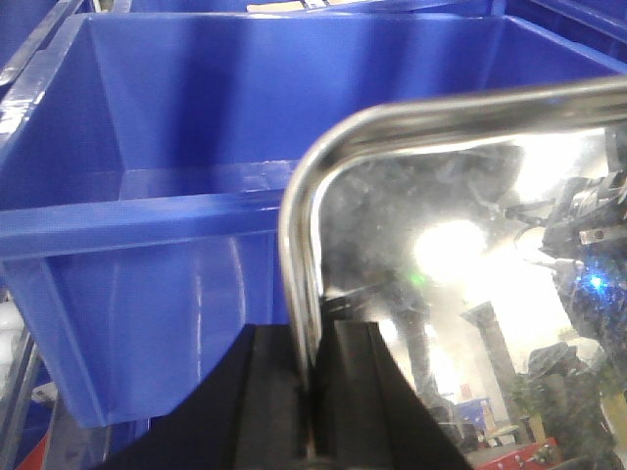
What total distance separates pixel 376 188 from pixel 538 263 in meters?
0.064

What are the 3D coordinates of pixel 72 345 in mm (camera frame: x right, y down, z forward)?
(-120, 70, 259)

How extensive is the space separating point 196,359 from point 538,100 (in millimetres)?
241

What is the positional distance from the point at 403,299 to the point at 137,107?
0.440 meters

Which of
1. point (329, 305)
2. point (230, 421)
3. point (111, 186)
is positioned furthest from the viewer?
point (111, 186)

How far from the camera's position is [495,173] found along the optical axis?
0.485 ft

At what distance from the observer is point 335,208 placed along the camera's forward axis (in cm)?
13.6

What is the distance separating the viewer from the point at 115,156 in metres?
0.506

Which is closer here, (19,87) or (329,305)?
(329,305)

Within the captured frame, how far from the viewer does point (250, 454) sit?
7.5 centimetres

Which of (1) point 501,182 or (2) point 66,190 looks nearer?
(1) point 501,182

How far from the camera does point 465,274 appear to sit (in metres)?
0.151

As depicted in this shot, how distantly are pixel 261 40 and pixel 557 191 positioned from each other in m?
0.406

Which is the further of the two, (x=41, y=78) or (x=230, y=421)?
(x=41, y=78)

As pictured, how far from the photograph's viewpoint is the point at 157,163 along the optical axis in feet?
1.832

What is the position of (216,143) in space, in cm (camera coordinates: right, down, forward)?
(-9.5, -8.1, 55.5)

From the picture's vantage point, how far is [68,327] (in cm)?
24.7

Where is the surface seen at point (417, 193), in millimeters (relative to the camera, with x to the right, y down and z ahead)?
(35, -6, 143)

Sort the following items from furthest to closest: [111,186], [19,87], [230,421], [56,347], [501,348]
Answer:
[111,186], [19,87], [56,347], [501,348], [230,421]

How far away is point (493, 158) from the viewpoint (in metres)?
0.146

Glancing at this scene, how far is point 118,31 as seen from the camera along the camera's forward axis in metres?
0.461

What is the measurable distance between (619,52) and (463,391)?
0.468 m

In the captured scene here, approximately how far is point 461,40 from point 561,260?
45.2 centimetres
